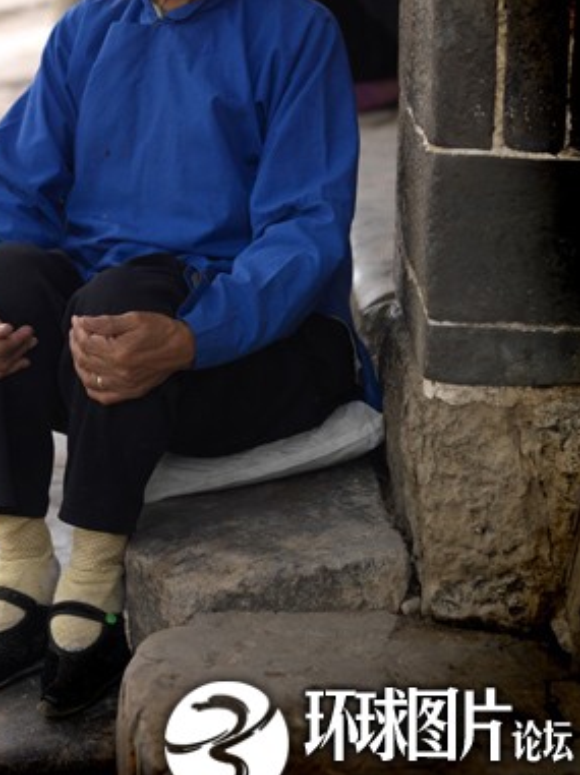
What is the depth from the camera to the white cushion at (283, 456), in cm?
240.4
